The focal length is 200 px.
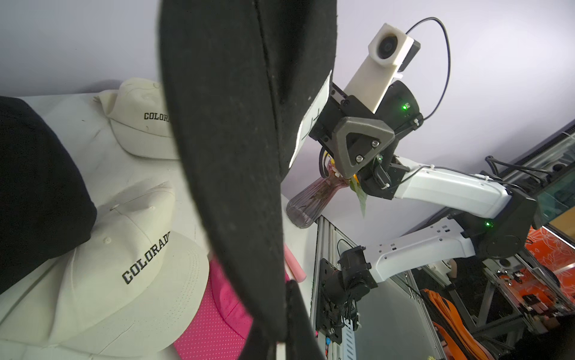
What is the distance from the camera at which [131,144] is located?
0.452 m

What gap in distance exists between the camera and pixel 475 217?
37.6 cm

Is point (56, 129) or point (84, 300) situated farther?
point (56, 129)

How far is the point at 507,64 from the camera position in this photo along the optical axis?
523 millimetres

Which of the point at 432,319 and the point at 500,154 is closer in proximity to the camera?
the point at 500,154

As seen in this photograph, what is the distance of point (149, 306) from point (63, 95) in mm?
464

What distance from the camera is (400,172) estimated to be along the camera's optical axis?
329 mm

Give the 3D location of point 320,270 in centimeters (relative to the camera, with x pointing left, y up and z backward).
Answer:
(-11.0, -25.4, -58.7)

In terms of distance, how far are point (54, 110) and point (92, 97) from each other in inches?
3.75

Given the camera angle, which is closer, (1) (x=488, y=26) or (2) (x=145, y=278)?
(2) (x=145, y=278)

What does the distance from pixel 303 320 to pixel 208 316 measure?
0.315 m

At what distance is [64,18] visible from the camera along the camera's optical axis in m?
0.375

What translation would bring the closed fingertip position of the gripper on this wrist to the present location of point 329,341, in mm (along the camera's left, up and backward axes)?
(-103, -292, -352)

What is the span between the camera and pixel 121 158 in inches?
16.68

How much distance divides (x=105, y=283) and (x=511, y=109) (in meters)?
0.961

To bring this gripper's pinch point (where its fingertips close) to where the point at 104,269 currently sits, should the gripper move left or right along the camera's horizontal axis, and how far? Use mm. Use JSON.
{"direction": "left", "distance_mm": 226}

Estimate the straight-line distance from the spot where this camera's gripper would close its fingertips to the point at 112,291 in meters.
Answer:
0.282

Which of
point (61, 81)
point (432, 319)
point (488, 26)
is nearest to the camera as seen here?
point (61, 81)

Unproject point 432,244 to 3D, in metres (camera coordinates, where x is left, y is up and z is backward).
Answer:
(-0.302, -0.127, -0.406)

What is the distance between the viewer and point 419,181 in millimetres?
340

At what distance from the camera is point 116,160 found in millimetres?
413

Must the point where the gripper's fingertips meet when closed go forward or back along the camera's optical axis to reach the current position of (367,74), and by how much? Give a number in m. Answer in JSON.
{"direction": "forward", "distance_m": 0.145}

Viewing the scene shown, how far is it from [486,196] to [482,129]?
1.243 ft

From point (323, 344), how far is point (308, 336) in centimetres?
48.0

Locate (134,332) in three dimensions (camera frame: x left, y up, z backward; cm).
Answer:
(19.6, -19.1, -26.5)

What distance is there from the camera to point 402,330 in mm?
654

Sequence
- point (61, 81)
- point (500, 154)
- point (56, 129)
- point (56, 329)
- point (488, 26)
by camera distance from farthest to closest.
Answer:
point (500, 154) > point (488, 26) > point (61, 81) > point (56, 129) > point (56, 329)
